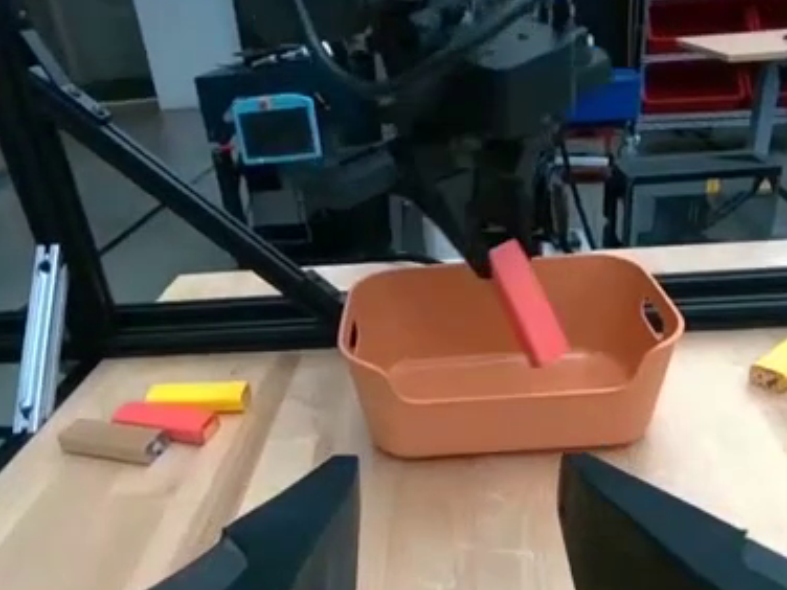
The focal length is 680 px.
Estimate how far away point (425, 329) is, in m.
0.512
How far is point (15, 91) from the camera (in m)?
0.486
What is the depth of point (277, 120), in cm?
237.8
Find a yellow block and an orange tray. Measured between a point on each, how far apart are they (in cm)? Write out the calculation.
Yellow block: at (222, 394), depth ≈ 49.5 cm
Orange tray: at (436, 383), depth ≈ 49.6 cm
Gap in the image plane ≈ 15.6 cm
Depth gap = 49.6 - 49.5 = 0.1 cm
Straight-line distance = √(gap in the image plane² + depth gap²) = √(15.6² + 0.1²) = 15.6 cm
